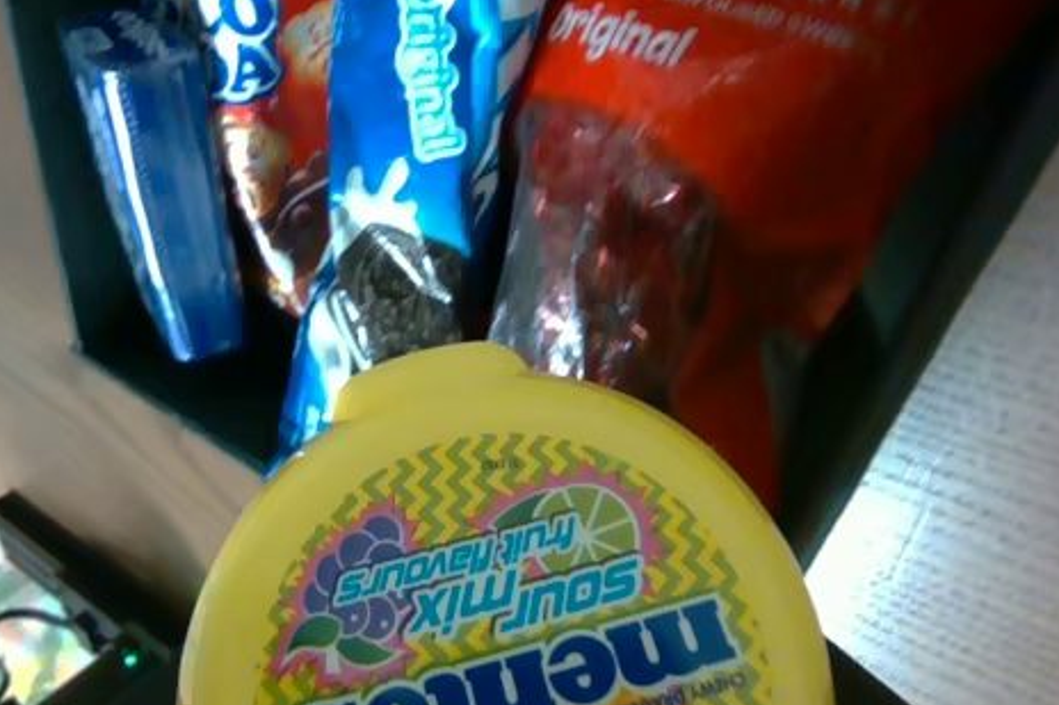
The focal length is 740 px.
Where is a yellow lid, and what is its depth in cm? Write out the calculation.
Position in the image: (505, 617)
Opposite edges: (213, 570), (797, 570)
Size in the image = 797 - 213 = 584 px
Actual size ≈ 5.5 cm
Depth = focal length · actual size / size in the image = 740 · 5.5 / 584 = 7.0 cm
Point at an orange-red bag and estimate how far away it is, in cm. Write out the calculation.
Position in the image: (742, 96)
Opposite edges: (546, 30), (884, 220)
Size in the image = √((884 - 546)² + (220 - 30)²) = 388 px
Actual size ≈ 6.9 cm
Depth = focal length · actual size / size in the image = 740 · 6.9 / 388 = 13.2 cm
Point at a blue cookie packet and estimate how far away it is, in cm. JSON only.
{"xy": [135, 62], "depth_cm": 14.7}
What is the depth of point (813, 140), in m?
0.12
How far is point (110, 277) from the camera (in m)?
0.21
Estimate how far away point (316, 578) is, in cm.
6.9
